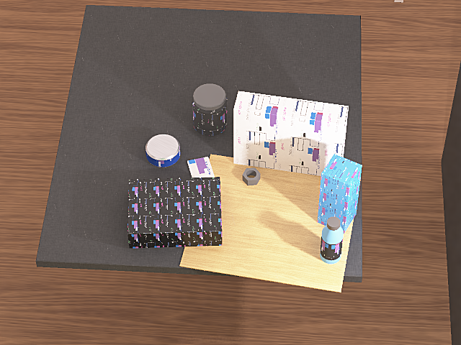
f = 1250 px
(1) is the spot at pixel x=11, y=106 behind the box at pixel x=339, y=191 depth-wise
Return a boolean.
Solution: True
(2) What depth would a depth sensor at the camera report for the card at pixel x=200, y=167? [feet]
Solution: About 10.1 feet
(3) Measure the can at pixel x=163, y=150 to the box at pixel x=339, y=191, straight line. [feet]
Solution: About 1.6 feet
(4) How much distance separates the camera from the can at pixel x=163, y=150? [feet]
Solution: About 10.1 feet
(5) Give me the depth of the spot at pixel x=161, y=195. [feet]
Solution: About 9.7 feet
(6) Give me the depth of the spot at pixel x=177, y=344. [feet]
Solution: About 11.4 feet
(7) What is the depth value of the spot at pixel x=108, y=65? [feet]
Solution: About 10.8 feet
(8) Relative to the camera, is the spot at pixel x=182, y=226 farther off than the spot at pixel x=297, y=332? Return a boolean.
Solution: False
